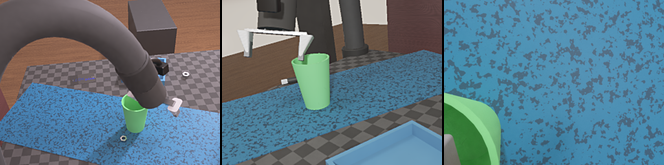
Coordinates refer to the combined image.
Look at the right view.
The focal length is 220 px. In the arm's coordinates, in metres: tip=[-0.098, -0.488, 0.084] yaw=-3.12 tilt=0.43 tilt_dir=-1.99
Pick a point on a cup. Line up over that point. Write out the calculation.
Cup: at (462, 127)
Where the gripper would land: (548, 114)
Error right in the picture ≈ -0.068 m
Error up in the picture ≈ -0.005 m
Picture right, in the arm's axes = (cos(yaw), sin(yaw)) = (cos(-3.12), sin(-3.12)) = (-1.000, -0.022)
Picture up, in the arm's axes = (-sin(yaw), cos(yaw)) = (0.022, -1.000)
Move = error right × picture right + error up × picture up = -0.068 × (-1.000, -0.022) + (-0.005) × (0.022, -1.000) = (0.068, 0.006) m
Goal = tip + move = (-0.098, -0.488) + (0.068, 0.006) = (-0.030, -0.482) m
Distance to move = √(0.068² + 0.006²) = 0.068 m
Lined up already (within 0.02 m)? 0.068 ≥ 0.02, so no
